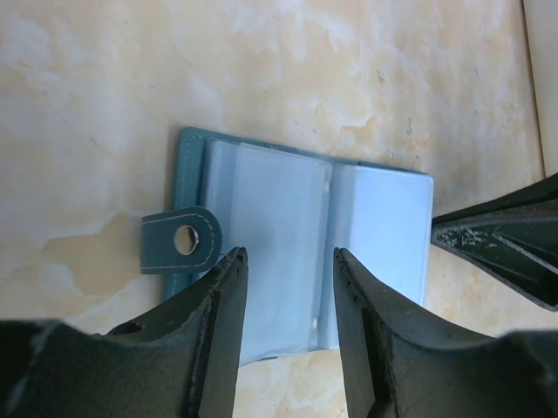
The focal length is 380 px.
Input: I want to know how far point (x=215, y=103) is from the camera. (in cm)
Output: Somewhere near 16.8 cm.
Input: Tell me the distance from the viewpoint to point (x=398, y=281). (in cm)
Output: Roughly 21.2 cm.
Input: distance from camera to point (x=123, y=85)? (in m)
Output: The camera is 0.148 m from point (x=123, y=85).
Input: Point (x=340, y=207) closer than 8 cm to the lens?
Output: Nope.
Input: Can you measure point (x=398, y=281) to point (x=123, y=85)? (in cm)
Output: Just about 17.0 cm.
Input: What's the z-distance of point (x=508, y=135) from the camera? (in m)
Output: The camera is 0.305 m from point (x=508, y=135).
